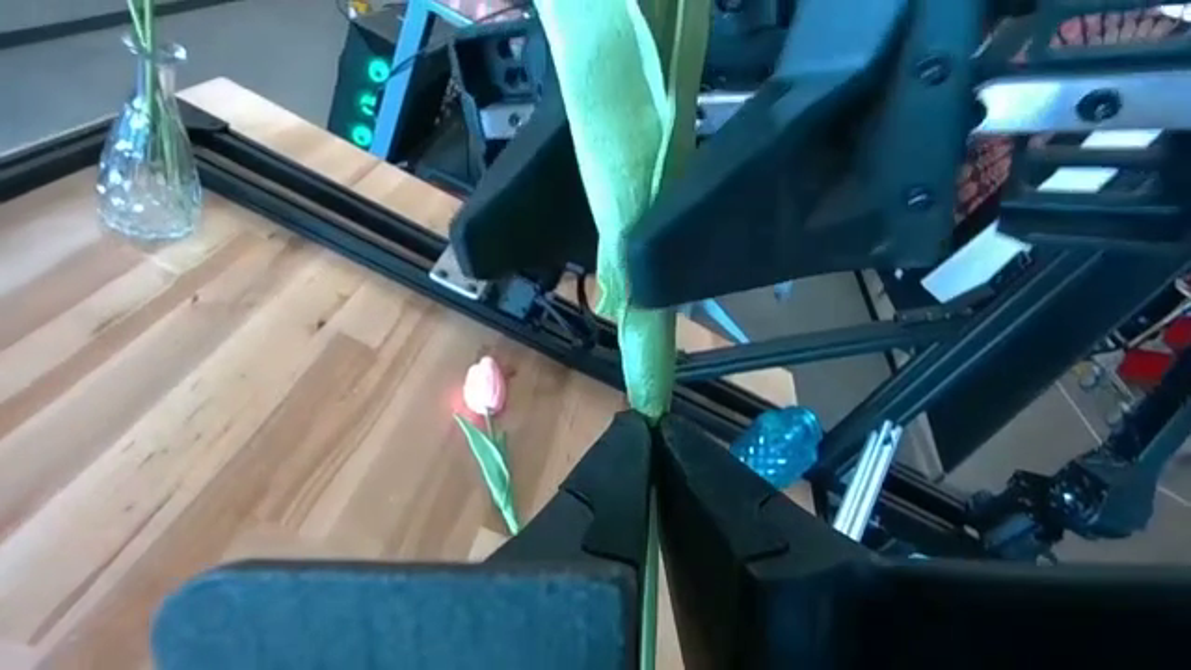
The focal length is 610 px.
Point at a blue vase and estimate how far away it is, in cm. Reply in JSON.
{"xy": [775, 447], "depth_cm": 46.9}
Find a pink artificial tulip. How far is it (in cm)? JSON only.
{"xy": [486, 380], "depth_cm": 49.4}
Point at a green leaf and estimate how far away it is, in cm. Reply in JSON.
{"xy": [486, 449], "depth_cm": 45.7}
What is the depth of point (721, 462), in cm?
8.2
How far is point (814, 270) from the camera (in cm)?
11.8
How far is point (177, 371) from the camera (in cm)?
40.5
